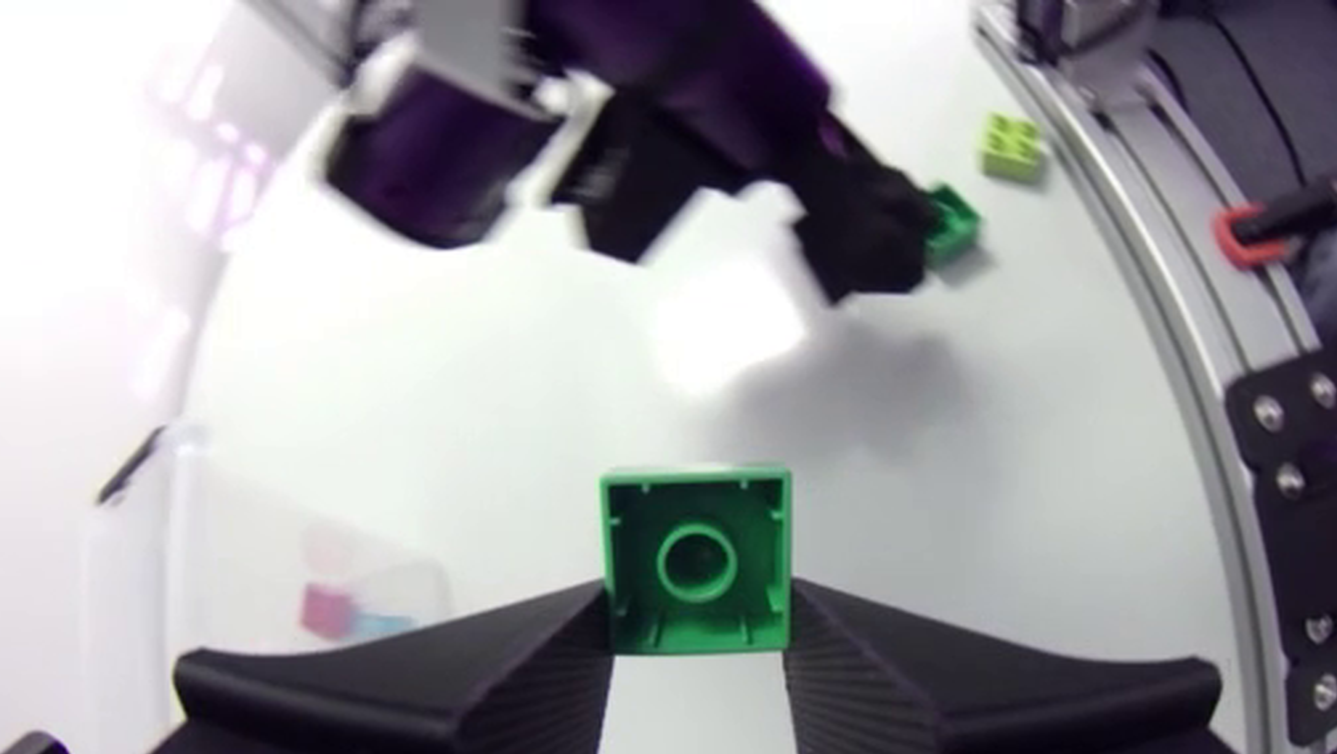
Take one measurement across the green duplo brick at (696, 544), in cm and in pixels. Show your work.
Physical span: about 3.4 cm
Edges: (696, 473), (696, 654)
Apparent span = 654 - 473 = 181 px
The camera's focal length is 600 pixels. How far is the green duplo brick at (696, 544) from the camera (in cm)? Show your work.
Distance from the camera = focal length * physical span / apparent span = 600 * 3.4 / 181 = 11.3 cm
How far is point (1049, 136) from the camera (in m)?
0.267
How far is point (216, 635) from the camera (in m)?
0.153
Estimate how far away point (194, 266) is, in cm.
59.5
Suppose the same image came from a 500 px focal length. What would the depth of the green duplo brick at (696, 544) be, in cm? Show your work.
Distance from the camera = focal length * physical span / apparent span = 500 * 3.4 / 181 = 9.4 cm
